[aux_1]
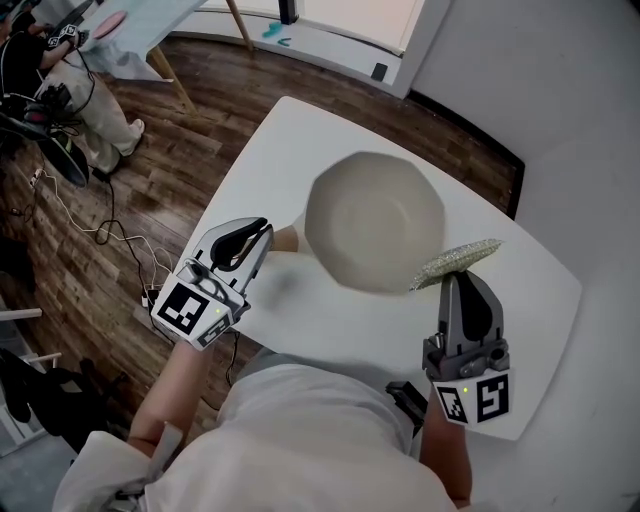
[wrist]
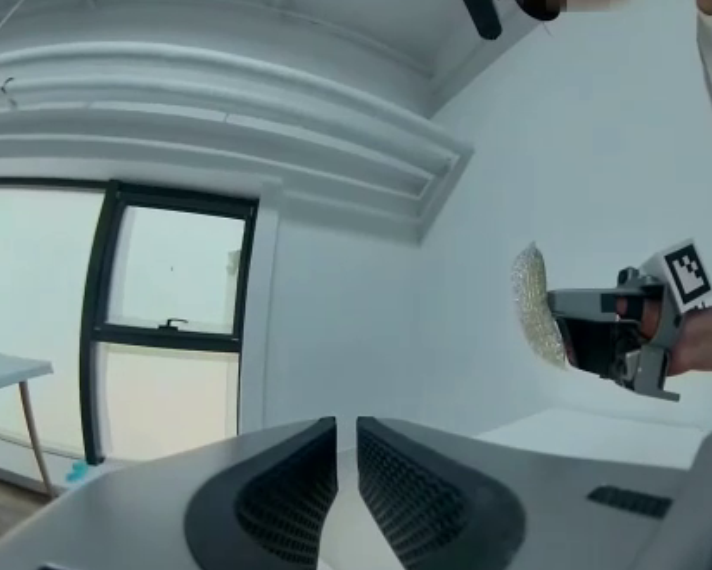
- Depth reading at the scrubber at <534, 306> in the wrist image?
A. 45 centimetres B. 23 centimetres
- B
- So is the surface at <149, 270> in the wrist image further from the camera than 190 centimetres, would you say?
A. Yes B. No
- B
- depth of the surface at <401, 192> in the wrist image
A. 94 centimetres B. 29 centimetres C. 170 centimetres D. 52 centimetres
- C
